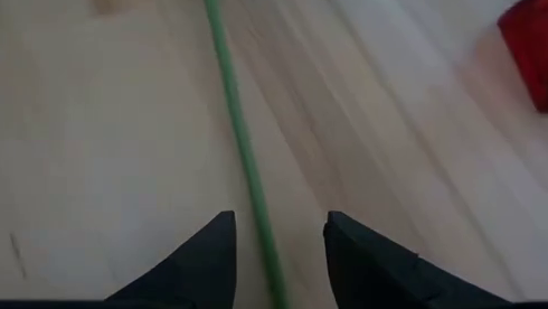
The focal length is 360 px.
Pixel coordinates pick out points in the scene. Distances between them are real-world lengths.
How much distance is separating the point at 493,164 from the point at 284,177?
87mm

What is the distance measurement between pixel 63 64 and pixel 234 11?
0.069 metres

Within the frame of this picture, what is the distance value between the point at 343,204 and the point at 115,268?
7.8cm

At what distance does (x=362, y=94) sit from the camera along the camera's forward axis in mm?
147

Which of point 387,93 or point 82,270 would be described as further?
point 387,93

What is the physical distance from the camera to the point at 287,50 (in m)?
0.147

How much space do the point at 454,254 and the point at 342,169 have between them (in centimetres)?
4.9

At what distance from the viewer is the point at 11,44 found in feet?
0.400

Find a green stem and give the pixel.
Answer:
(246,162)

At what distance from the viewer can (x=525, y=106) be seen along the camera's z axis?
0.164 metres

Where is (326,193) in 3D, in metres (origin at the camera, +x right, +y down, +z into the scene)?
(0.018, 0.014, 0.128)

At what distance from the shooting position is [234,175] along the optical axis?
12.3 centimetres

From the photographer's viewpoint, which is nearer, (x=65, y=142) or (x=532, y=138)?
(x=65, y=142)

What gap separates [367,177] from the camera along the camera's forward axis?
134 mm

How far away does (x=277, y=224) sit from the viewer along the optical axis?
12.0 centimetres

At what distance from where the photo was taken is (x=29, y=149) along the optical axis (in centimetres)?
11.1

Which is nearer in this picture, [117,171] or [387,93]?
[117,171]

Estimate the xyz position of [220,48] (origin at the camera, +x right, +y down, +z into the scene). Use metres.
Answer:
(-0.021, -0.040, 0.138)
